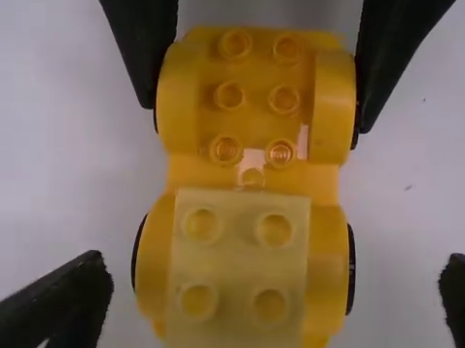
Which gripper-frame move puts the fingers right at the pale yellow studded block located at (240, 242) (centimetres)? Just the number. Use signs: + is left and up and forward. [0.8, 1.1, 0.0]
